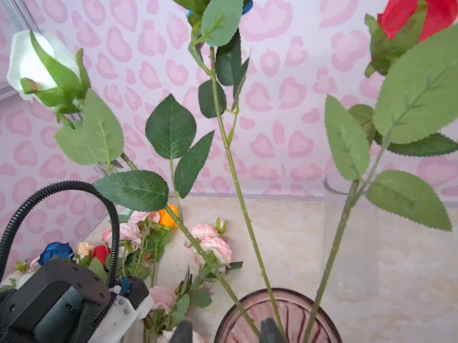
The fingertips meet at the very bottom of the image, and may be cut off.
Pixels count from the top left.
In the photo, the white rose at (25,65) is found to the left of the gripper.
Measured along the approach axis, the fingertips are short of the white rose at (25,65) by fourteen centimetres.
